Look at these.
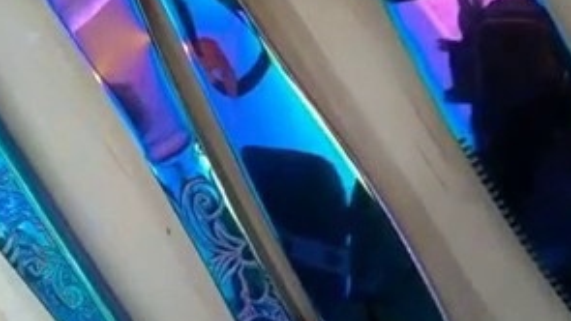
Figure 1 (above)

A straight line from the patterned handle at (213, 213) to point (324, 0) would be 3.8cm long.
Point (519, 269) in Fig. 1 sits 9.1cm from the camera.
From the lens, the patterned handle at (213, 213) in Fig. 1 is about 10.4cm away.
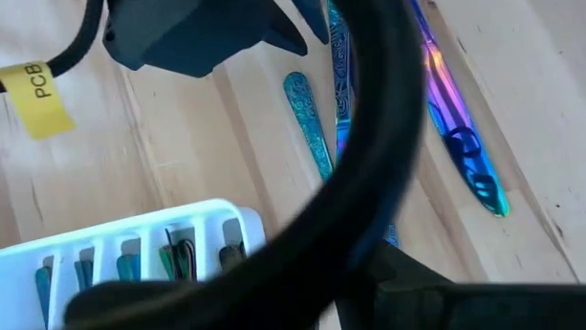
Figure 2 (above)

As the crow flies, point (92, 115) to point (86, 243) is 13.0cm.
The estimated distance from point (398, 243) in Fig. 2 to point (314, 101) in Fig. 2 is 12.0cm.
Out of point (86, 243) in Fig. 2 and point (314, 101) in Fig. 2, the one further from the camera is point (86, 243) in Fig. 2.
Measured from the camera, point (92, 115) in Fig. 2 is 32.1cm away.
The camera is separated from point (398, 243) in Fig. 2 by 21.4cm.
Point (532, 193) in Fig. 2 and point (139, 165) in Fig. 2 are 31.3cm apart.
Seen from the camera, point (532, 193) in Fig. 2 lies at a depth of 18.7cm.
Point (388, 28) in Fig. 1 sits 9.4cm from the camera.
